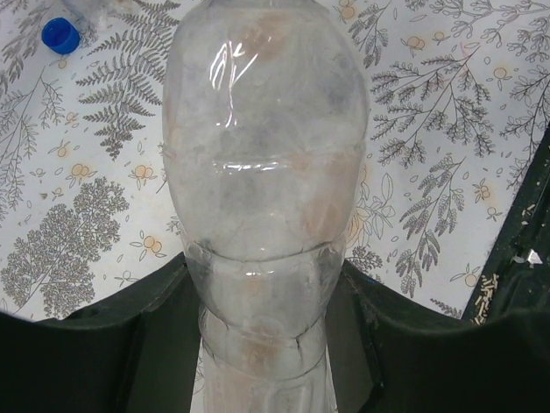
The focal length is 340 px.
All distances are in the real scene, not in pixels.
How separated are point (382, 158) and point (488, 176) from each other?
0.076m

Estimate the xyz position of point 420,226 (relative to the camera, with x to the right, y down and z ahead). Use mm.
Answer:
(106, 15, 251)

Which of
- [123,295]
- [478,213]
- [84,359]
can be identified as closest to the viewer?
[84,359]

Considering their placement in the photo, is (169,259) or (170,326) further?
(169,259)

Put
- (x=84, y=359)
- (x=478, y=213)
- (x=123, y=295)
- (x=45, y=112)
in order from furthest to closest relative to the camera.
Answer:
1. (x=45, y=112)
2. (x=478, y=213)
3. (x=123, y=295)
4. (x=84, y=359)

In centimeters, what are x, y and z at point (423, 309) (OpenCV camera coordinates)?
(3.5, 2.4, 8.0)

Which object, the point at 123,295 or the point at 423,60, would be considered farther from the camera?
the point at 423,60

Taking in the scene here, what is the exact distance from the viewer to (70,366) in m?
0.051

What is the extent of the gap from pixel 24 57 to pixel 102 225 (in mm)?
194

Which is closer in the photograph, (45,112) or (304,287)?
(304,287)

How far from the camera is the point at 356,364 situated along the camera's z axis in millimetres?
87

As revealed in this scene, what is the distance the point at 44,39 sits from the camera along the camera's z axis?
30.9cm

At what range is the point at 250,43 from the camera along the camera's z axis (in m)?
0.091

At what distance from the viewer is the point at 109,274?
274 millimetres

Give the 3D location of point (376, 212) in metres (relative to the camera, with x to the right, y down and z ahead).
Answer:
(0.075, 0.005, 0.257)

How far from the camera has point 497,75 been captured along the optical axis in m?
0.265

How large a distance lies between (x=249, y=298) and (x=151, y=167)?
0.727 feet

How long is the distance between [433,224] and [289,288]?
0.191 meters

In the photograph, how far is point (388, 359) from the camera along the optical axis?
65 millimetres

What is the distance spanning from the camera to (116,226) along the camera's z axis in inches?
11.06

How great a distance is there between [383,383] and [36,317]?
1.002 feet

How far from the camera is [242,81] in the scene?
0.091m

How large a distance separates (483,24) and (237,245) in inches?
11.64
